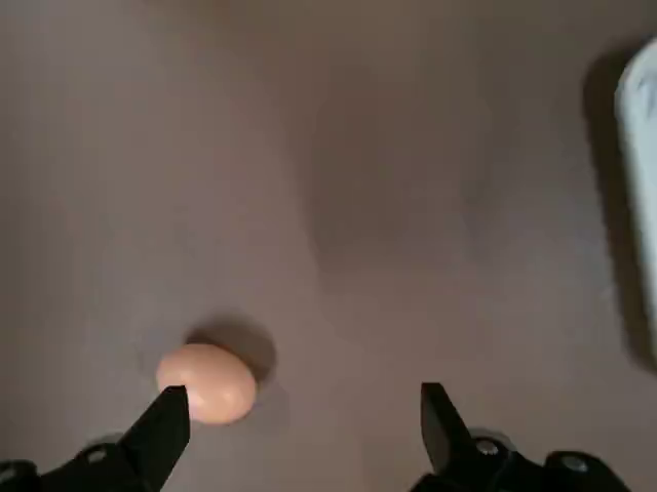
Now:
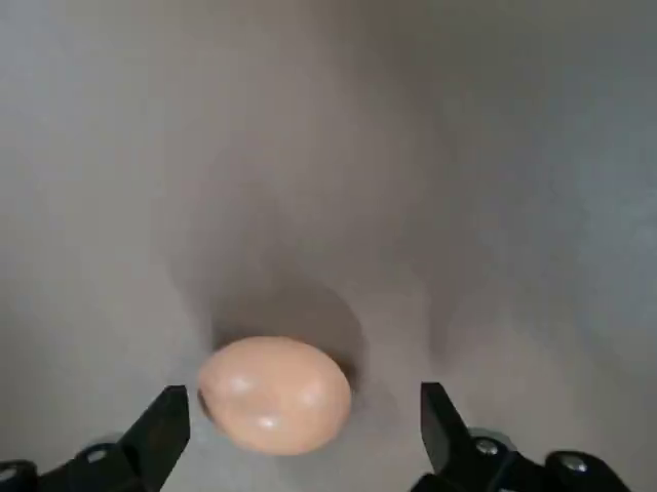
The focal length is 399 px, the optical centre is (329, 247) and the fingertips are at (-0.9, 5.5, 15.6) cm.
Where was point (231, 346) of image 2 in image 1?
[177, 350]
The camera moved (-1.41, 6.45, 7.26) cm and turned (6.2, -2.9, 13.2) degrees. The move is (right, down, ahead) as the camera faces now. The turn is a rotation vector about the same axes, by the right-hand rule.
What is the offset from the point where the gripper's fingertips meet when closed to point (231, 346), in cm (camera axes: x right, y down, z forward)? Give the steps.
Match in image 1: (177, 350)
Lens distortion: small
Corrected for the turn = (177, 350) rotated by (-6.2, 2.9, -13.2) degrees = (227, 426)
Shift in y = 426 - 346 = 80 px
Pixels from centre = 426 - 247 = 179 px
Depth = (focal length * move down - pixels from centre * move ahead) / shift = (399 * 6.45 - 179 * 7.26) / 80 = (2573.55 - 1299.54) / 80 = 1274.01 / 80 = 15.9 cm
Right of the camera = (x - centre x) * depth / focal length = (231 - 329) * 15.9 / 399 = -3.9 cm
Down from the camera = (y - centre y) * depth / focal length = (346 - 247) * 15.9 / 399 = 3.9 cm
From the fingertips = (right, down, depth) - fingertips = (-3.9, 3.9, 15.9) - (-0.9, 5.5, 15.6) = (-3.0, -1.6, 0.3) cm
Would the fingertips close on that exact spot? maybe
